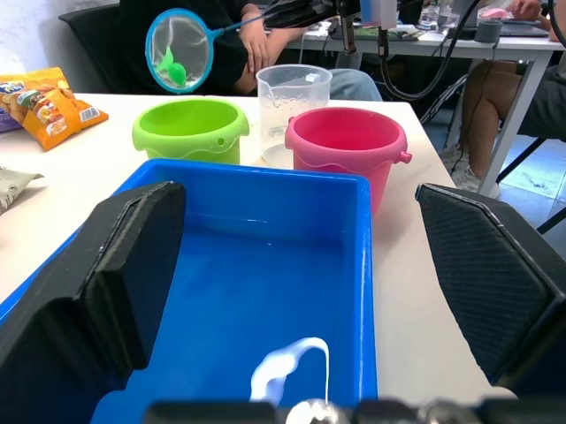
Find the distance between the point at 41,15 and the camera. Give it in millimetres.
854 mm

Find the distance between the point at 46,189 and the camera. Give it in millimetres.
442 mm

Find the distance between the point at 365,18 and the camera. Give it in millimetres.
320 mm

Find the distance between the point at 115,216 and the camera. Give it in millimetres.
68 mm

